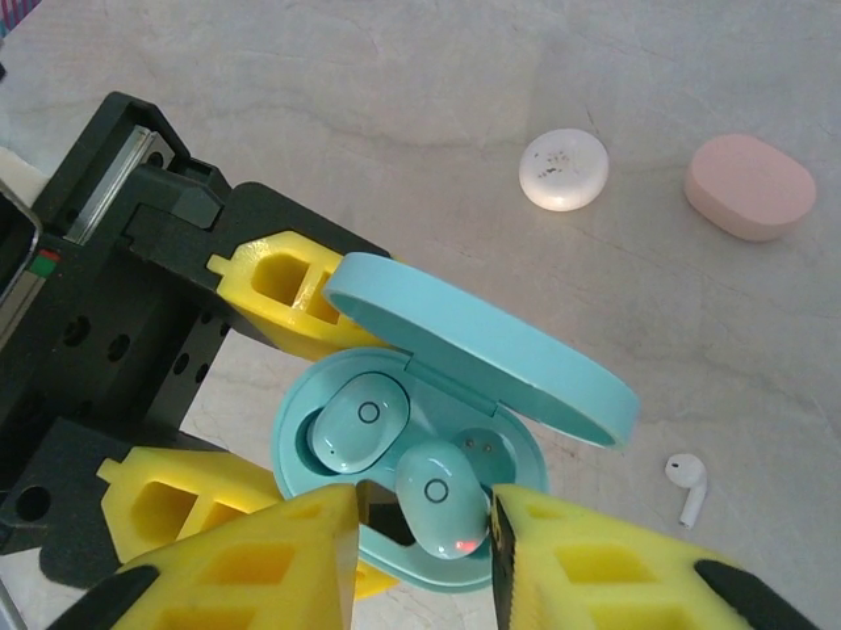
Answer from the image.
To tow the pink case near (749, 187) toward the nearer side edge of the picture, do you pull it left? no
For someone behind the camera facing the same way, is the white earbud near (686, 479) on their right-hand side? yes
